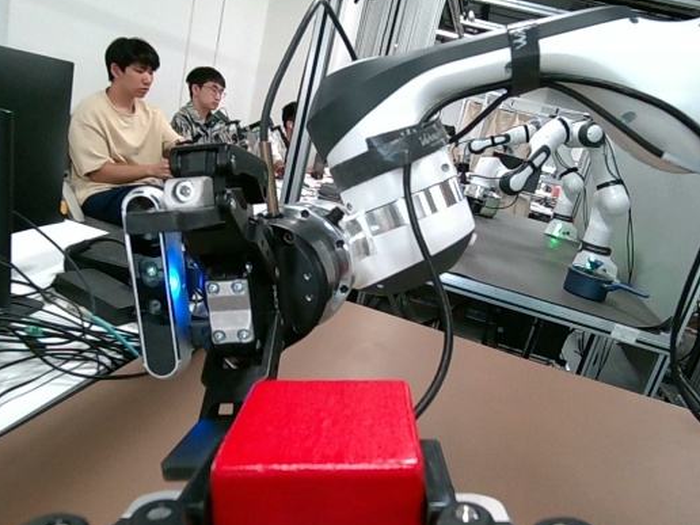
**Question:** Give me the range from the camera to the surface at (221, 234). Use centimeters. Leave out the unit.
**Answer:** 29.2

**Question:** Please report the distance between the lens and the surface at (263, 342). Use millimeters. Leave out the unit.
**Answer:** 322

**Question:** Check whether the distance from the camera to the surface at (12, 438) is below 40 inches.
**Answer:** Yep

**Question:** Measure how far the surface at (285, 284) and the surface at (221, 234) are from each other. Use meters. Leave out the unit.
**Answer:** 0.066

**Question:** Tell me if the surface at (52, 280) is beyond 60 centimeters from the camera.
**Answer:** Yep

